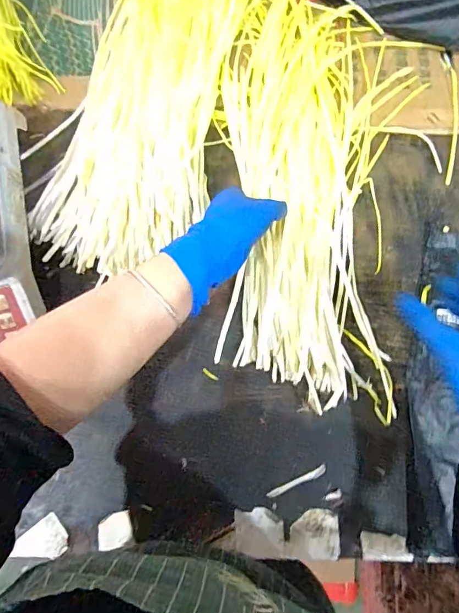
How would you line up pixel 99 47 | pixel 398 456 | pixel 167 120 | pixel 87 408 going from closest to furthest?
1. pixel 87 408
2. pixel 398 456
3. pixel 167 120
4. pixel 99 47

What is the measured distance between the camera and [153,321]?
13.66 inches

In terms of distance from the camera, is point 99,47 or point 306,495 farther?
point 99,47

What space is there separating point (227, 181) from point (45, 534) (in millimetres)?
440

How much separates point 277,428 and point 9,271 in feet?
1.052

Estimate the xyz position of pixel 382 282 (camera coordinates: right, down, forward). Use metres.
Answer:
(0.182, -0.028, 0.495)

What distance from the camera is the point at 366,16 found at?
0.547 metres

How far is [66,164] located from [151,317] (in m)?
0.284

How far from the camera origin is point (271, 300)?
1.548 ft

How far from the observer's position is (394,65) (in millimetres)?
553

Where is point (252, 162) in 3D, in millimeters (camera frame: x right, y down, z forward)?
(29, -174, 516)

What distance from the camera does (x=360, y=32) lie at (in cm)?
55.5

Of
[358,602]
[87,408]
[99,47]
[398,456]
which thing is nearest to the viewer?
[87,408]

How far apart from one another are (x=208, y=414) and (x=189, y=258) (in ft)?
0.659

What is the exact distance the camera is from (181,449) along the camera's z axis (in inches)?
18.81

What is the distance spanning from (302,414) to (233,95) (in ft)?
1.294

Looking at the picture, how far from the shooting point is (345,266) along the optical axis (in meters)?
0.485

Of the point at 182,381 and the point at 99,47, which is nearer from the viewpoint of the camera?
the point at 182,381

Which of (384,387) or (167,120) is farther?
(167,120)

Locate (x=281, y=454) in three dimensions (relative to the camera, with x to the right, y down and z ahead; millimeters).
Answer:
(57, 160, 465)

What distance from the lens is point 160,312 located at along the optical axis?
1.144 feet

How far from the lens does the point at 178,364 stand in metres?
0.494

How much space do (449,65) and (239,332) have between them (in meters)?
0.447
